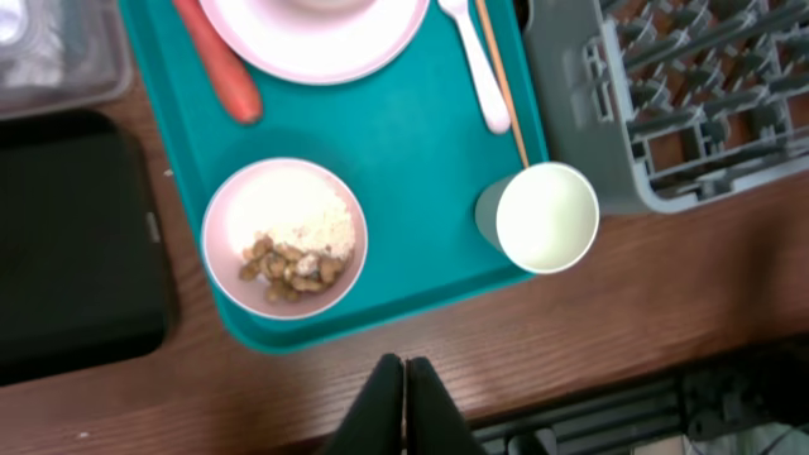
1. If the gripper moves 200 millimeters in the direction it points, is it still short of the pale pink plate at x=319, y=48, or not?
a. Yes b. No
a
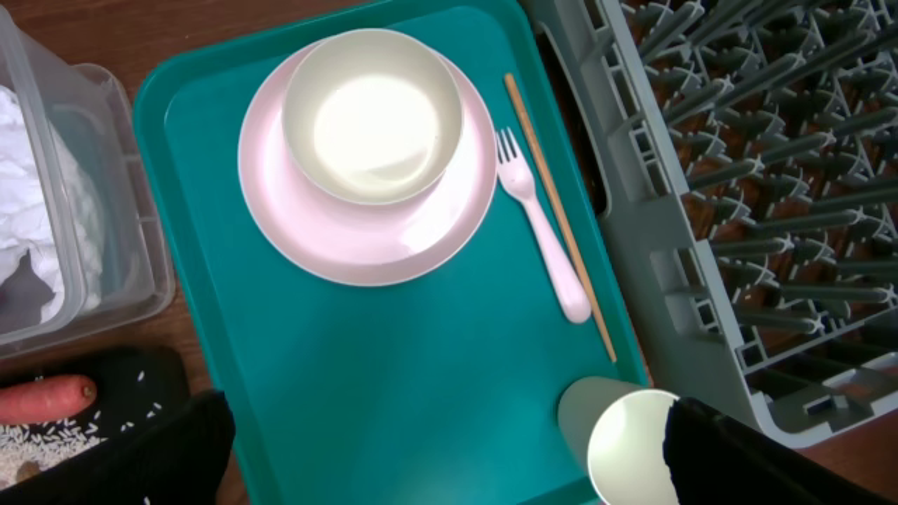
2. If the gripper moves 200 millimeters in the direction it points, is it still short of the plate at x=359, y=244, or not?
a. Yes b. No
a
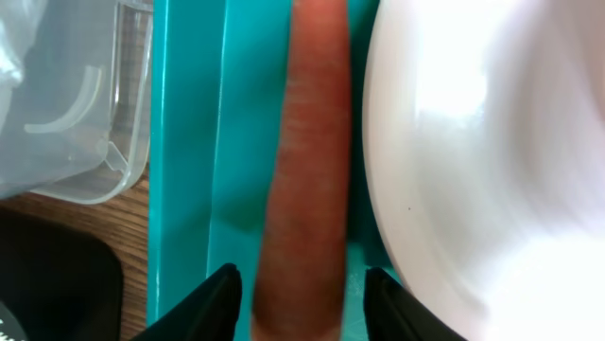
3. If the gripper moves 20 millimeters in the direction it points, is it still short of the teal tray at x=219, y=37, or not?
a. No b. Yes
b
